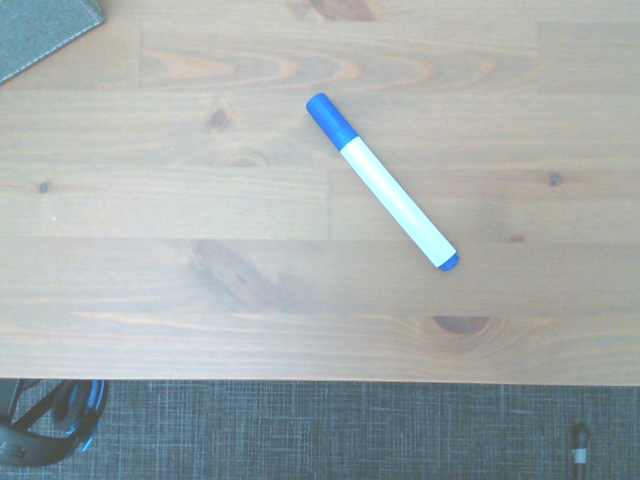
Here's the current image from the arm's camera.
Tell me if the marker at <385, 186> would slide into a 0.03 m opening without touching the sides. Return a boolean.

True

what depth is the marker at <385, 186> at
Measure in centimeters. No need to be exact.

36 cm from the camera.

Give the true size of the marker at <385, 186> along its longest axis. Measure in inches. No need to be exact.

Roughly 5 in.

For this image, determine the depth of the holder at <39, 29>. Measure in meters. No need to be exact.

About 0.35 m from the camera.

